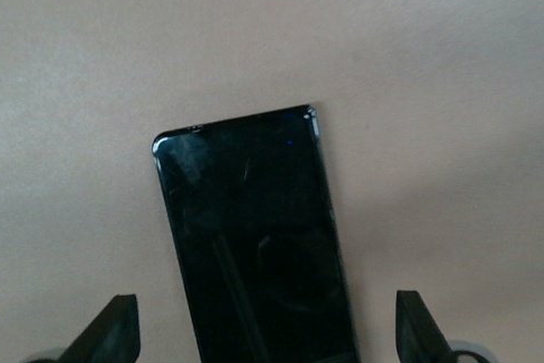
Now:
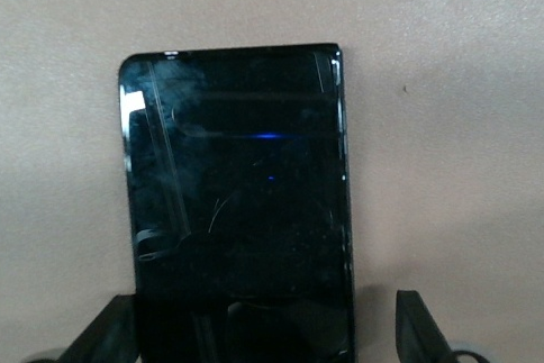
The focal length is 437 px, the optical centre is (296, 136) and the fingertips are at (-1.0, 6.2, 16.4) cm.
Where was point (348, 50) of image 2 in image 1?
[321, 103]
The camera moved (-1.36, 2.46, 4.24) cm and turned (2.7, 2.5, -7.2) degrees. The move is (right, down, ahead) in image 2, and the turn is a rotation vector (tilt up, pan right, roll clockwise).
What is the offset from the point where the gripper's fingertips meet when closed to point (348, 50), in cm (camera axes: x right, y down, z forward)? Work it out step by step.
In image 1: (321, 103)
Lens distortion: small
Without the rotation = (321, 103) rotated by (-2.7, -2.5, 7.2) degrees = (305, 126)
Parallax in y = 126 − 50 = 76 px
Pixels from centre = 126 − 136 = -10 px
Depth = (focal length × move down − pixels from centre × move ahead) ÷ parallax = (437 × 2.46 − (-10) × 4.24) ÷ 76 = (1075.02 − (-42.4)) ÷ 76 = 1117.42 ÷ 76 = 14.7 cm
Right of the camera = (x − centre x) × depth ÷ focal length = (348 − 296) × 14.7 ÷ 437 = 1.7 cm
Down from the camera = (y − centre y) × depth ÷ focal length = (50 − 136) × 14.7 ÷ 437 = -2.9 cm
From the fingertips = (right, down, depth) − fingertips = (1.7, -2.9, 14.7) − (-1.0, 6.2, 16.4) = (2.7, -9.1, -1.7) cm
Is that point where the fingertips would close? no
